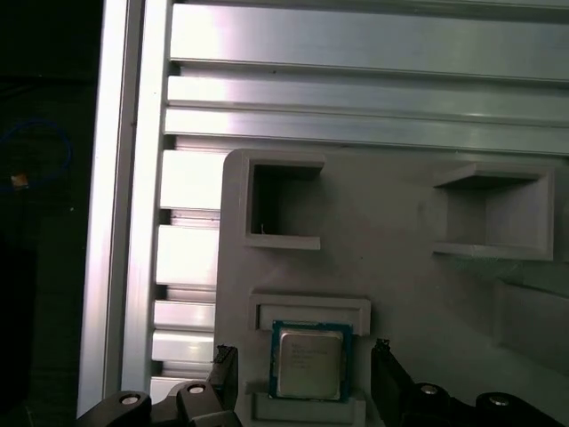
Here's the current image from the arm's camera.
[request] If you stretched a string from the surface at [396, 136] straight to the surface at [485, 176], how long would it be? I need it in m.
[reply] 0.06 m.
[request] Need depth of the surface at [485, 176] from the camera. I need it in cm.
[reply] 14 cm.
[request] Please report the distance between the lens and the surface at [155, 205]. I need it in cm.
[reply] 19 cm.
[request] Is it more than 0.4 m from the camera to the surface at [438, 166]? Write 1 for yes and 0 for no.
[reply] 0
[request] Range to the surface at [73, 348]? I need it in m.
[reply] 1.02 m.
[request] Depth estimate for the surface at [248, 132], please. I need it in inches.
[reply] 7 in.
